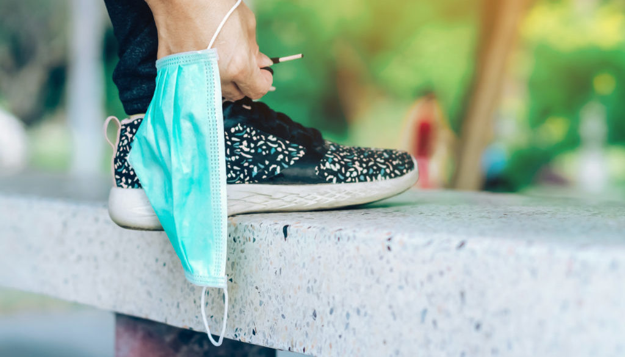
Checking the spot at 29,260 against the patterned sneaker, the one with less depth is the patterned sneaker.
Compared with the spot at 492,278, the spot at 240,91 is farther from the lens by 16.2 cm.
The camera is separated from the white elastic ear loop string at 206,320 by 72.6 cm.
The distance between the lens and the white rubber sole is 74.2 cm.
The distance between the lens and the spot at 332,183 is 76.0 cm.
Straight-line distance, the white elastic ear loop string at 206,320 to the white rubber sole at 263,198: 11.5 cm.
